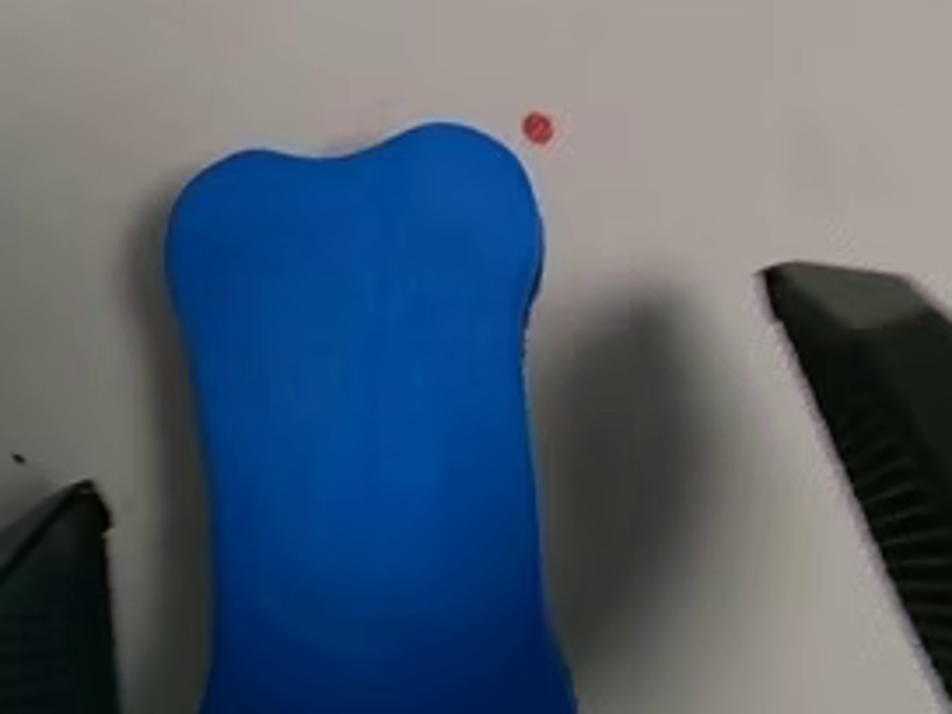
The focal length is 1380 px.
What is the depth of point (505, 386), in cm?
14.9
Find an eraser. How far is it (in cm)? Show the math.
Pixel: (369, 491)
Opposite edges: (207, 507), (536, 482)
Span in the image = √((536 - 207)² + (507 - 482)²) = 330 px
Actual span ≈ 3.5 cm
Depth = focal length × actual span / span in the image = 1380 × 3.5 / 330 = 14.6 cm
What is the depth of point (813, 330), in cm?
12.0
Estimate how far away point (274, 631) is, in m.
0.147
